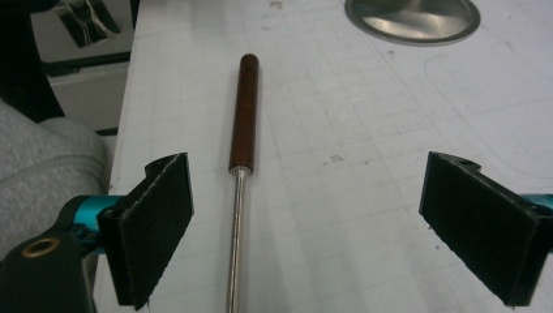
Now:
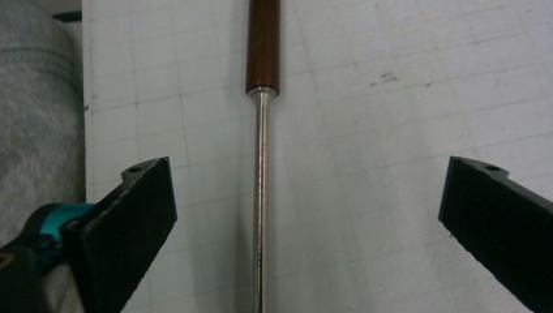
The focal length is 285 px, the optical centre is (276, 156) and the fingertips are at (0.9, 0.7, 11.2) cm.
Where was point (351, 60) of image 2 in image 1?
[308, 148]
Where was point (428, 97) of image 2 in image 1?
[367, 170]
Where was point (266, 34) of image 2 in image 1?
[245, 131]
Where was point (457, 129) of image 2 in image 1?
[390, 193]
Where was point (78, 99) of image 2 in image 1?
[102, 192]
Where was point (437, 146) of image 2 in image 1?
[376, 206]
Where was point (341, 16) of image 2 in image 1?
[300, 120]
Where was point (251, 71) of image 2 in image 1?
[232, 156]
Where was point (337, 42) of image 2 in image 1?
[297, 136]
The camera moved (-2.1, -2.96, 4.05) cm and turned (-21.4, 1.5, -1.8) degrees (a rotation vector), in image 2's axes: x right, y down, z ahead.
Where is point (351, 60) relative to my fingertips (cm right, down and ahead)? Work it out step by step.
Same point in image 1: (308, 148)
Lens distortion: small
With the camera's turn undone = (308, 148) rotated by (21.4, -1.5, 1.8) degrees = (305, 36)
Disparity in x = 305 − 351 = -46 px
Pixels from centre = 305 − 276 = 29 px
Depth = (focal length × move right − pixels from centre × move ahead) / disparity = (285 × (-2.1) − 29 × 4.05) / (-46) = (-598.5 − 117.45) / (-46) = -715.95 / (-46) = 15.6 cm
Right of the camera = (x − centre x) × depth / focal length = (351 − 276) × 15.6 / 285 = 4.1 cm
Down from the camera = (y − centre y) × depth / focal length = (60 − 156) × 15.6 / 285 = -5.3 cm
Offset = (right, down, depth) − fingertips = (4.1, -5.3, 15.6) − (0.9, 0.7, 11.2) = (3.2, -6.0, 4.4) cm
Between the fingers? no
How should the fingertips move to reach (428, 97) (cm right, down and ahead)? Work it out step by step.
Same point in image 1: (367, 170)
Lens distortion: small
With the camera's turn undone = (367, 170) rotated by (21.4, -1.5, 1.8) degrees = (364, 63)
Disparity in x = 364 − 428 = -64 px
Pixels from centre = 364 − 276 = 88 px
Depth = (focal length × move right − pixels from centre × move ahead) / disparity = (285 × (-2.1) − 88 × 4.05) / (-64) = (-598.5 − 356.4) / (-64) = -954.9 / (-64) = 14.9 cm
Right of the camera = (x − centre x) × depth / focal length = (428 − 276) × 14.9 / 285 = 7.9 cm
Down from the camera = (y − centre y) × depth / focal length = (97 − 156) × 14.9 / 285 = -3.1 cm
Offset = (right, down, depth) − fingertips = (7.9, -3.1, 14.9) − (0.9, 0.7, 11.2) = (7.0, -3.8, 3.7) cm
Between the fingers? no
